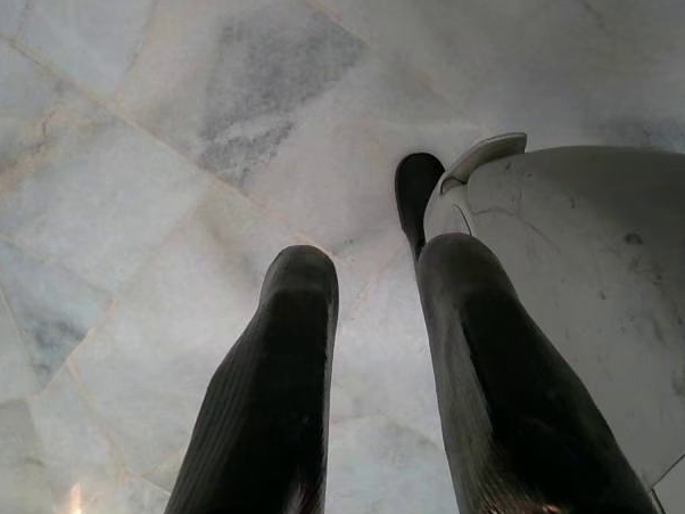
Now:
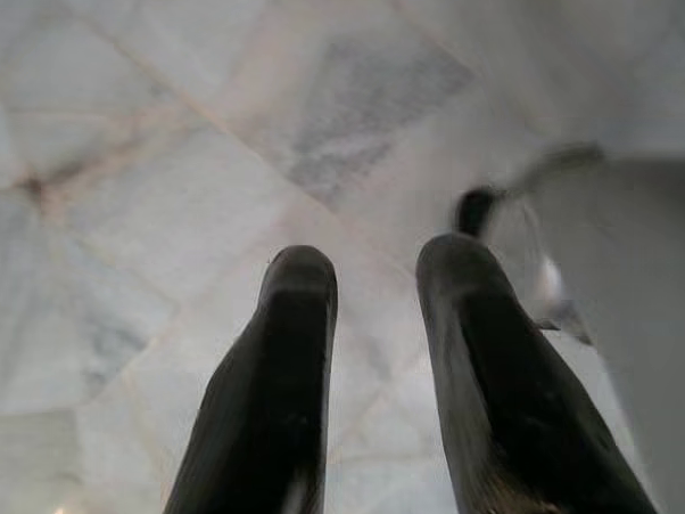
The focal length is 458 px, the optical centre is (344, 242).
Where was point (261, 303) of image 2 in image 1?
on the gripper
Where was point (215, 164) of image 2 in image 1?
[127, 157]
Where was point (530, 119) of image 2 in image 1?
[428, 86]
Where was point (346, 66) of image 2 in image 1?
[242, 49]
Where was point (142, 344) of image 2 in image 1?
[81, 335]
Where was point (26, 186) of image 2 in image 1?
out of view
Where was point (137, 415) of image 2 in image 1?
[86, 400]
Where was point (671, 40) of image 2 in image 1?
out of view
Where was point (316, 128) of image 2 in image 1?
[220, 113]
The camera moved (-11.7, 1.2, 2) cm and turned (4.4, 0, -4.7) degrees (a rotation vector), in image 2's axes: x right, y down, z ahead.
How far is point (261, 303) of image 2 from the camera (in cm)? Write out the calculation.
Match in image 1: it moves with the camera, so can't triangulate
Estimated depth ≈ 7.8 cm
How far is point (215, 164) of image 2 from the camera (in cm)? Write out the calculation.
Match in image 1: (127, 157)
Lens distortion: small
Corrected for the turn = (127, 157) rotated by (-4.4, 0, 4.7) degrees = (136, 176)
Parallax in x = 136 − 215 = -79 px
Pixels from centre = 136 − 344 = -208 px
Depth = (focal length × move right − pixels from centre × move ahead) ÷ parallax = (458 × (-11.7) − (-208) × 2) ÷ (-79) = (-5358.6 − (-416)) ÷ (-79) = -4942.6 ÷ (-79) = 62.6 cm
